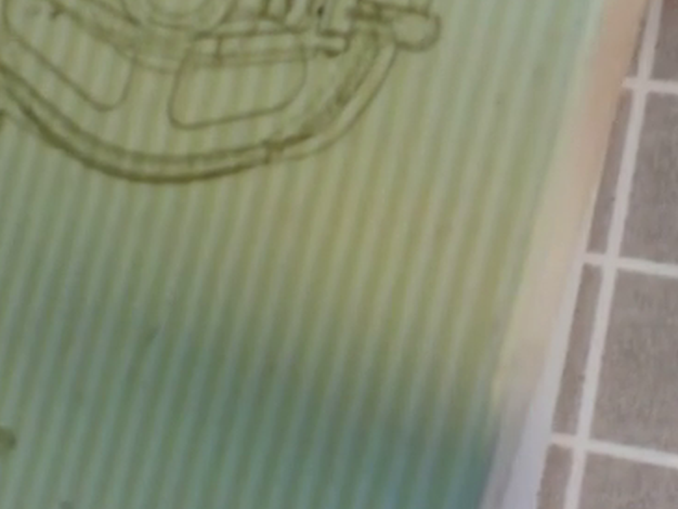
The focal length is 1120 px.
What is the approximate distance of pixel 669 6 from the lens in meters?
0.25

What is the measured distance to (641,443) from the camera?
237mm

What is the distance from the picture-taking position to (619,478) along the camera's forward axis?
9.31 inches

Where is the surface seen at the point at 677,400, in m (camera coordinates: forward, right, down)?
(0.237, 0.072, 0.031)

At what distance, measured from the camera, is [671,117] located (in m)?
0.25

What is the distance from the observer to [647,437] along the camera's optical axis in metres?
0.24

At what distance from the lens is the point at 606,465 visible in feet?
0.78

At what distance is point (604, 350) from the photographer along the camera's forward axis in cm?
24.2

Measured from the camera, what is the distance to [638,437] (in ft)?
0.78

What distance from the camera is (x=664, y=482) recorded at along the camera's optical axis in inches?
9.24
